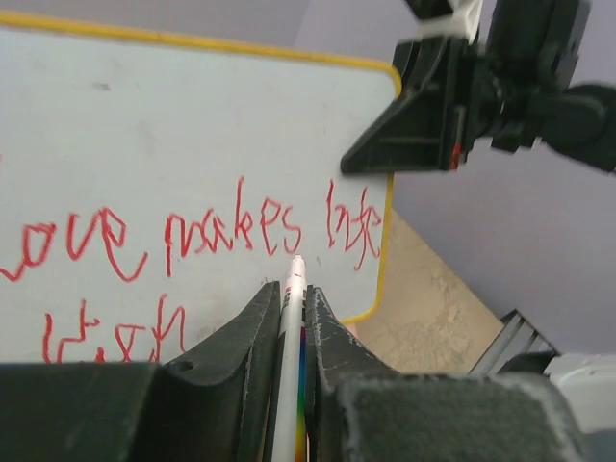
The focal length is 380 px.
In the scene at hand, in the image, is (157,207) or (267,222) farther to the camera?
(267,222)

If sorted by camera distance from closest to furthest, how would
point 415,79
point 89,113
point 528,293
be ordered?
point 89,113, point 415,79, point 528,293

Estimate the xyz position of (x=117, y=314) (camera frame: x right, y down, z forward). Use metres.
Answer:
(-0.117, 0.048, 0.222)

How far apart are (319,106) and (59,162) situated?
15.7 cm

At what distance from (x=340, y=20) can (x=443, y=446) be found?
34.39 inches

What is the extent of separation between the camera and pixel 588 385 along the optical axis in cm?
33.5

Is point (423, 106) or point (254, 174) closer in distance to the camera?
point (254, 174)

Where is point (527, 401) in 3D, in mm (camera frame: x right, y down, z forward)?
(19, 15, 33)

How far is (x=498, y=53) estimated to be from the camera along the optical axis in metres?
0.31

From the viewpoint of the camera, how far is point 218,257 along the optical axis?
0.25m

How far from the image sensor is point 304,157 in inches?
10.22

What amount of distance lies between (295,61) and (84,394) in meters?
0.24

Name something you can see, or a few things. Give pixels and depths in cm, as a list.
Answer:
- white marker (293, 326): 11.8 cm

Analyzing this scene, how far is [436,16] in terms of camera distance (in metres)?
0.29

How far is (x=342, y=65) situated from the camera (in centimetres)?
25.5

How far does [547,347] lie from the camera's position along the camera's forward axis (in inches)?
25.45

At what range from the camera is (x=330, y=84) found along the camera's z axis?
0.25 meters

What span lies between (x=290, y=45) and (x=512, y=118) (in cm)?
68.7
